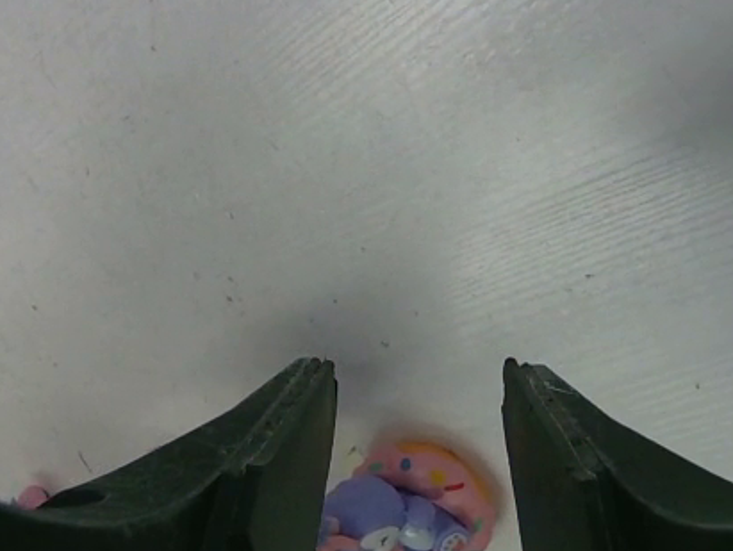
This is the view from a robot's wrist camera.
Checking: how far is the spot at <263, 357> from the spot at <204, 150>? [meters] Around 0.094 meters, point to point.
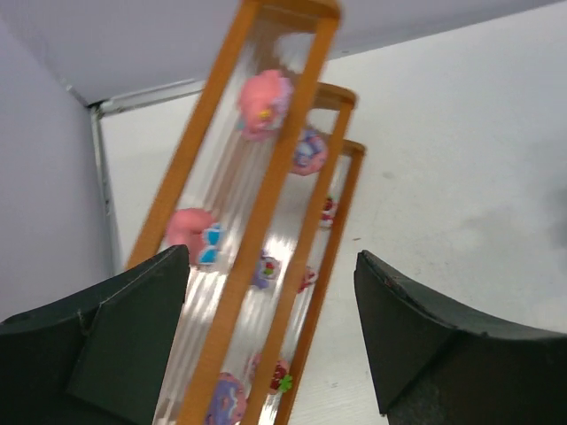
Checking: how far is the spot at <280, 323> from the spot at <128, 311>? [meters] Around 0.326 meters, point to point.
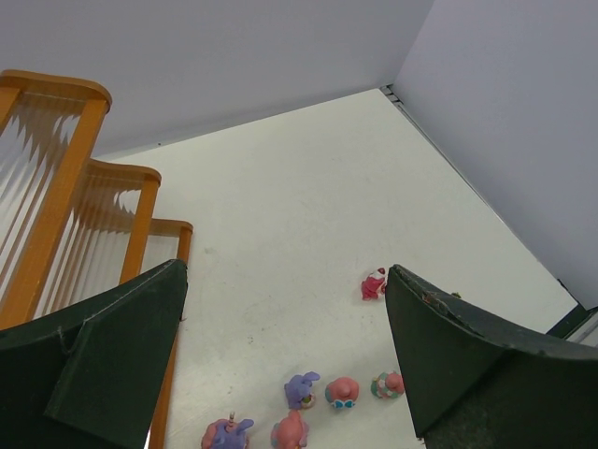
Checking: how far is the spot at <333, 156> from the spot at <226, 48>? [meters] Around 0.320 meters, point to point.
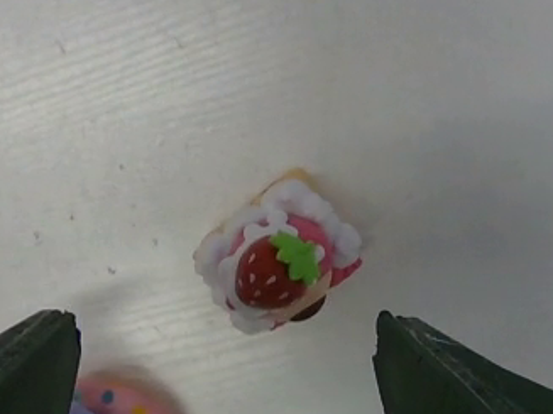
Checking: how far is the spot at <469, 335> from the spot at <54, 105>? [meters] Around 0.181 meters, point to point.
